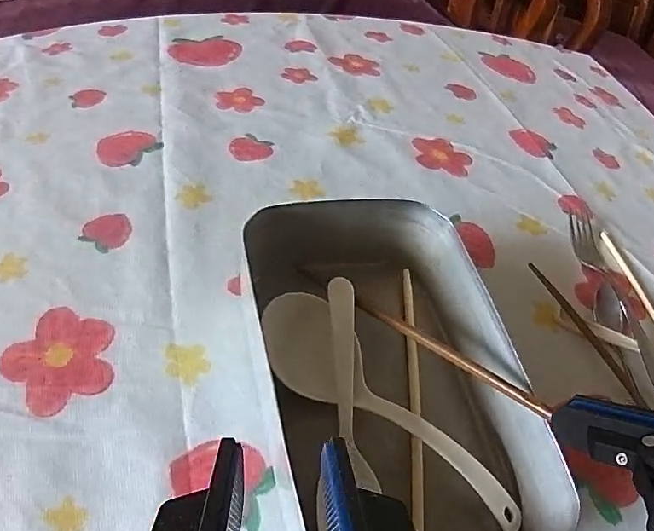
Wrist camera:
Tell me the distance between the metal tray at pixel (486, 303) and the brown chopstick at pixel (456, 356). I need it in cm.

approximately 3.2 cm

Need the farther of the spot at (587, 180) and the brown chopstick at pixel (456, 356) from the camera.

the spot at (587, 180)

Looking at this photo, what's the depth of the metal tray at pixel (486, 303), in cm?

approximately 26.7 cm

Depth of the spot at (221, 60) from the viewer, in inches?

approximately 20.3 in

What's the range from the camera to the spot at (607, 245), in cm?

approximately 40.8 cm

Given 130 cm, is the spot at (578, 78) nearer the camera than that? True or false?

true

